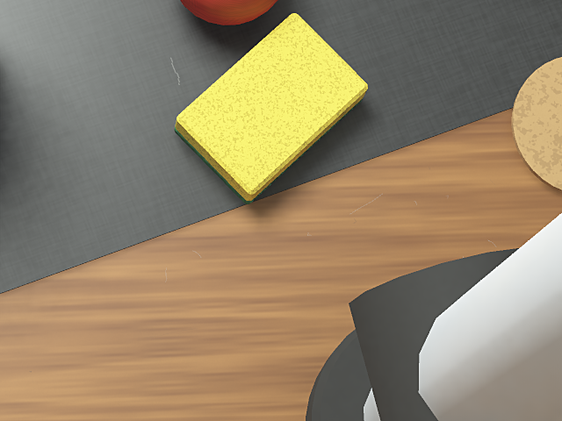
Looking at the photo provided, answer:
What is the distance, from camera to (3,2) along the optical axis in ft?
3.870

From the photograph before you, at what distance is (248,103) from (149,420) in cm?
18.4

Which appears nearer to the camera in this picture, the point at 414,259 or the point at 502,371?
the point at 502,371

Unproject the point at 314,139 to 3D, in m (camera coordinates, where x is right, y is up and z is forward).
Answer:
(0.019, 0.040, 1.163)

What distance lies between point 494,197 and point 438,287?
228mm

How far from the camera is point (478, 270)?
96.9 centimetres

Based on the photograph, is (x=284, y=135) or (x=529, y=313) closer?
(x=529, y=313)

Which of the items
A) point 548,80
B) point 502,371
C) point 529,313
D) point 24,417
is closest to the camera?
point 529,313

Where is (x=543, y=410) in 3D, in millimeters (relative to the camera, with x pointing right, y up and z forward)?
(110, -84, 868)

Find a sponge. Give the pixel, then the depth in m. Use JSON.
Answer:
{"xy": [270, 108], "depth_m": 1.156}

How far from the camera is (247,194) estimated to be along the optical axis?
1.147 m

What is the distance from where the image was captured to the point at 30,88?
46.00 inches

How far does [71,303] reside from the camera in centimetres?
114.1

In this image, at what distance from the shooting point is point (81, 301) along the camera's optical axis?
114.2 centimetres

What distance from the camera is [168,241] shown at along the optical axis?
1.157 meters

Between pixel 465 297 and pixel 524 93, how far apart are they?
1.013 ft

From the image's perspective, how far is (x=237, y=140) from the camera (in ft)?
3.770

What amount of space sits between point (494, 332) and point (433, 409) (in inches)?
4.54
